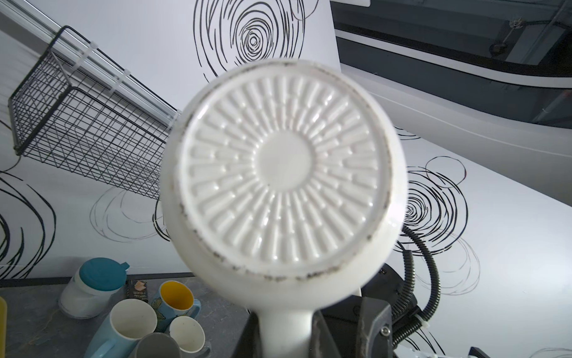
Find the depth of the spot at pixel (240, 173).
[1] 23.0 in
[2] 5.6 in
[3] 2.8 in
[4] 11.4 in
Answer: [3] 2.8 in
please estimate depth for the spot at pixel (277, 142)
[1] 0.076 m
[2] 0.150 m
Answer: [1] 0.076 m
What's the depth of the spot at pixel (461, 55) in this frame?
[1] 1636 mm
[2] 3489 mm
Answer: [1] 1636 mm
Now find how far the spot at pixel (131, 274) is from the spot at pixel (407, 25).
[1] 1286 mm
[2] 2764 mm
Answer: [2] 2764 mm
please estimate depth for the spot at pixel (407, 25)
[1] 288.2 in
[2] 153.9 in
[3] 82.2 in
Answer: [3] 82.2 in
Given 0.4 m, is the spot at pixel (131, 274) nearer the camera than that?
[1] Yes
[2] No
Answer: [2] No
